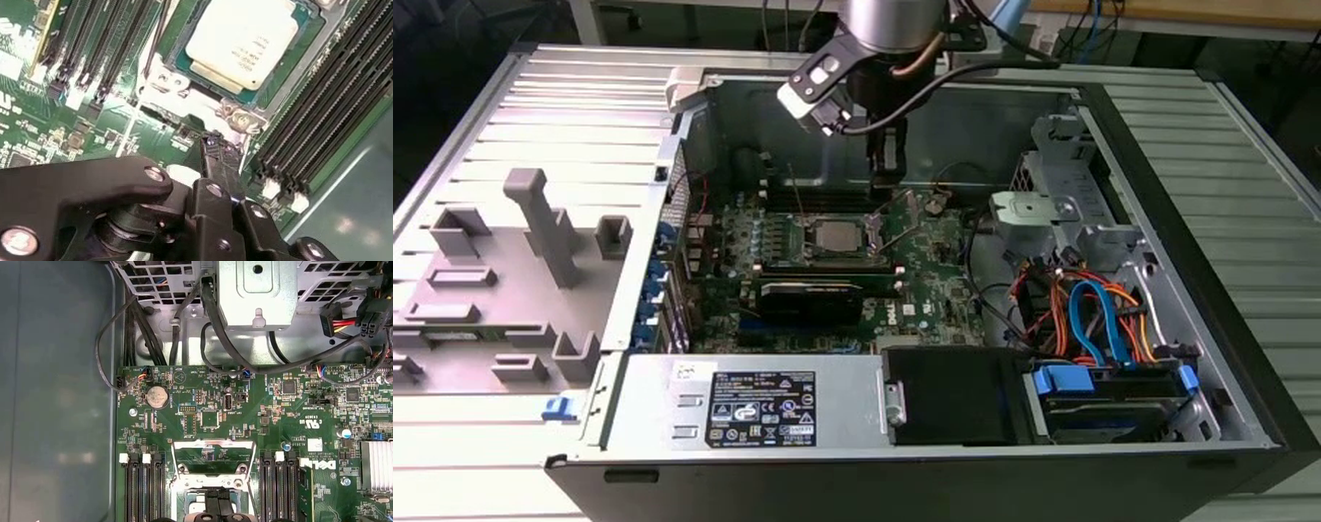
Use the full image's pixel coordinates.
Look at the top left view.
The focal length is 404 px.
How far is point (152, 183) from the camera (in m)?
0.110
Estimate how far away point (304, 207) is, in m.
0.227
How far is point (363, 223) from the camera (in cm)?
20.1
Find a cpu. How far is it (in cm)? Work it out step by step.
Position in the image: (242, 36)
Edges: (204, 11), (281, 57)
Size in pixels = √((281 − 204)² + (57 − 11)²) = 90 px
Actual size ≈ 4.2 cm
Depth = focal length × actual size / size in pixels = 404 × 4.2 / 90 = 18.9 cm
